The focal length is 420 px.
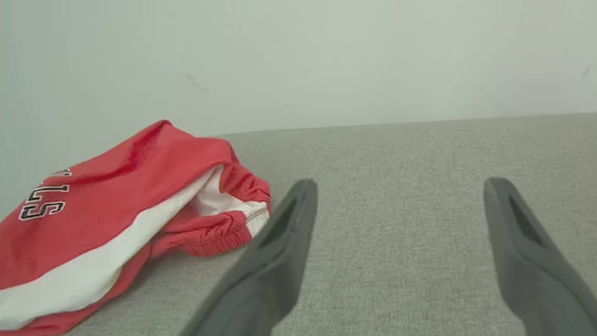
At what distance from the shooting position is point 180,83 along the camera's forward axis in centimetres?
67.7

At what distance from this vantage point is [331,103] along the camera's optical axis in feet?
2.101

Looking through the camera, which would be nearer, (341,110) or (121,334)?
(121,334)

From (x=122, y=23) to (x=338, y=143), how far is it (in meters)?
0.401

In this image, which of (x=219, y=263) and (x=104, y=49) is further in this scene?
(x=104, y=49)

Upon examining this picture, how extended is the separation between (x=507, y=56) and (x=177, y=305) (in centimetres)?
52.2

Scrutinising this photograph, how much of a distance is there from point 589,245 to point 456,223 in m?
0.088

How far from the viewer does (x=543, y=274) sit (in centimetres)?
7.2

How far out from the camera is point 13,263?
294 mm

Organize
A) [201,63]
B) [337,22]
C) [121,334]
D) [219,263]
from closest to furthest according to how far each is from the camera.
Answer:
1. [121,334]
2. [219,263]
3. [337,22]
4. [201,63]

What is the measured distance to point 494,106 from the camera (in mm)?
587

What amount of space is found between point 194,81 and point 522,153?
0.492 m

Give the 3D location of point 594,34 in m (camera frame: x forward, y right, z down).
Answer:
(0.512, 0.409, -0.191)

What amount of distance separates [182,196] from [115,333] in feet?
0.301

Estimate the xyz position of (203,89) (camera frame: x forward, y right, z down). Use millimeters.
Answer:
(673, -138, -117)

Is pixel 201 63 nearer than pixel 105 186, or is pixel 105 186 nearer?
pixel 105 186

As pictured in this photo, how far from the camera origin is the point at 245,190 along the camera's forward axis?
0.329m

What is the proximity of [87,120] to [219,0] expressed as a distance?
0.984 ft

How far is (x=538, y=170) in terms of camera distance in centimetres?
31.3

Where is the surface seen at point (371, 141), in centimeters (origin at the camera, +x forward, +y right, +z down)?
(42.1, 7.3, -2.7)

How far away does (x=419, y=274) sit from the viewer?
0.247 metres

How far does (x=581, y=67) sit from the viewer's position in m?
0.534

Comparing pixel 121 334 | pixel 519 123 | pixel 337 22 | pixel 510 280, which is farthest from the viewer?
pixel 337 22
